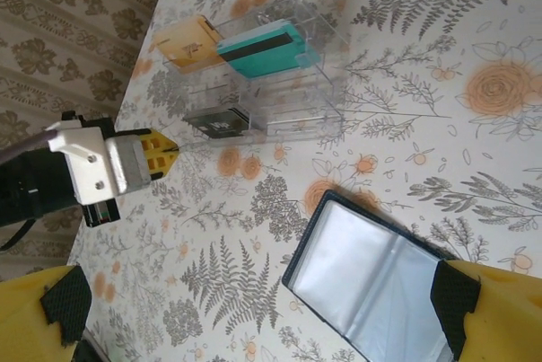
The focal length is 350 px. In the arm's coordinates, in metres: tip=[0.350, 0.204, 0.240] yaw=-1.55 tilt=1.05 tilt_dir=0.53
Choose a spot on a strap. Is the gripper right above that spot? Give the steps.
Strap: pixel (24, 229)
Going straight down, the gripper lands at: (461, 290)
Error right in the image ≈ -0.310 m
Error up in the image ≈ 0.058 m
Image right, in the arm's axes = (cos(yaw), sin(yaw)) = (cos(-1.55), sin(-1.55)) = (0.021, -1.000)
Image up, in the arm's axes = (-sin(yaw), cos(yaw)) = (1.000, 0.021)
Move = error right · image right + error up · image up = -0.310 · (0.021, -1.000) + 0.058 · (1.000, 0.021) = (0.051, 0.311) m
New position = tip + move = (0.350, 0.204) + (0.051, 0.311) = (0.401, 0.515) m
Length of the move = √(0.051² + 0.311²) = 0.315 m
Lined up (within 0.02 m)? 0.315 ≥ 0.02, so no
